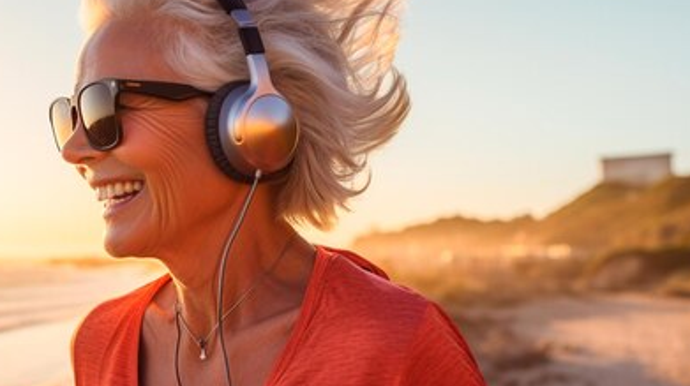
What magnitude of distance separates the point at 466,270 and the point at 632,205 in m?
20.9

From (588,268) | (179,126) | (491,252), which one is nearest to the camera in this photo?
(179,126)

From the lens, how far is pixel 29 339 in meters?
19.4

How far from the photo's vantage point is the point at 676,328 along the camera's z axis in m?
17.3

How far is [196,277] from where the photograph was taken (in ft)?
5.92

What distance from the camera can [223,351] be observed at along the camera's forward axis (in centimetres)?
163

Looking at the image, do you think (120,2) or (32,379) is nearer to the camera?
(120,2)

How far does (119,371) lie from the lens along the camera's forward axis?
6.17ft

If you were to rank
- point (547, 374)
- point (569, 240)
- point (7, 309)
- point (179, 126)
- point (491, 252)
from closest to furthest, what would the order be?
point (179, 126) → point (547, 374) → point (7, 309) → point (491, 252) → point (569, 240)

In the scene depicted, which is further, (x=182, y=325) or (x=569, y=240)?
(x=569, y=240)

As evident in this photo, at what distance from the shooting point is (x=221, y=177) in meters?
1.68

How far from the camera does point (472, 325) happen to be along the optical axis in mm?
18895

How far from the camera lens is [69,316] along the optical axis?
23.5m

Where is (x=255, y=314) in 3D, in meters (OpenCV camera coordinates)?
(-0.18, 0.24, 1.75)

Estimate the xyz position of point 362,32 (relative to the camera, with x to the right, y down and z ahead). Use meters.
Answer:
(0.04, -0.34, 1.87)

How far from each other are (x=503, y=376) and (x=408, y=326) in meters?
12.3

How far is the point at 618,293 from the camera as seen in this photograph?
2699cm

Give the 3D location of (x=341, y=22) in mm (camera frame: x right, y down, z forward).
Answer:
(-6, -352, 1829)

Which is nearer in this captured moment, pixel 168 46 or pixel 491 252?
pixel 168 46

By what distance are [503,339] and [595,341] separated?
1.73 m

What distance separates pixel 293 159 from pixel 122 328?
22.2 inches

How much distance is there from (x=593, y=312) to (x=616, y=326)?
3.29 metres

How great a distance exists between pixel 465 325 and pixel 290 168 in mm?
17386
